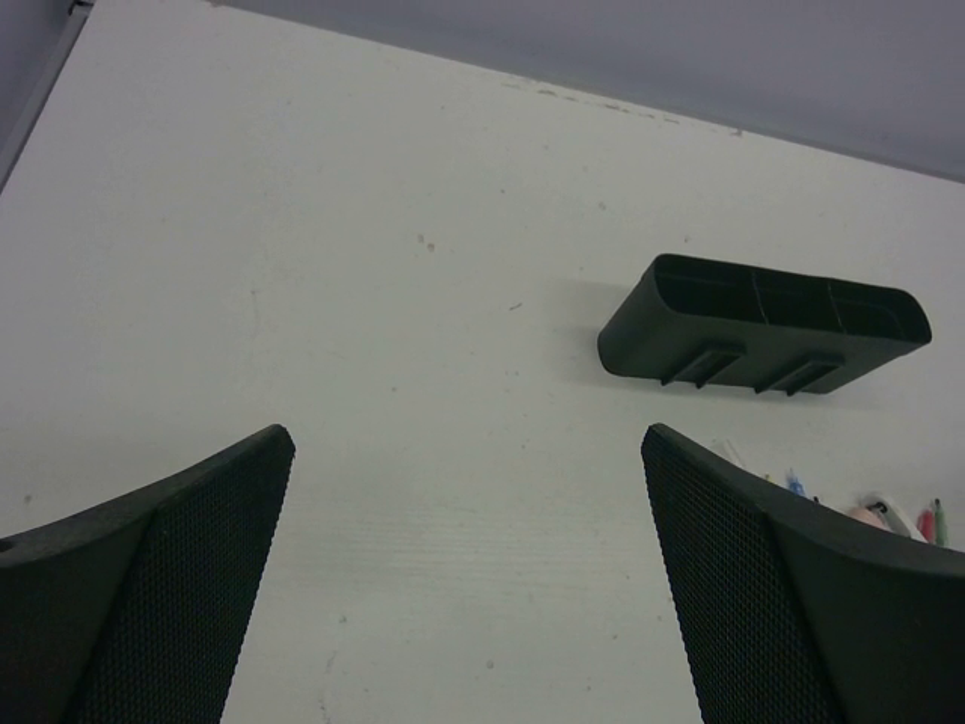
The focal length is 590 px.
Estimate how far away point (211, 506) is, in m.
0.109
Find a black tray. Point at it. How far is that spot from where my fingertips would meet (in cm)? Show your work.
Where the fingertips would meet: pixel (459, 463), depth ≈ 14.8 cm
Black tray: pixel (701, 323), depth ≈ 40.0 cm
Forward = object depth - fingertip depth = 40.0 - 14.8 = 25.2 cm
Right of the fingertips ≈ 15.1 cm
Down from the fingertips ≈ -5.4 cm
Total distance = sqrt(forward^2 + right^2 + down^2) = sqrt(25.2^2 + 15.1^2 + (-5.4)^2) = 29.9 cm
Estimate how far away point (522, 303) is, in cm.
48.4
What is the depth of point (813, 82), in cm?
66.4
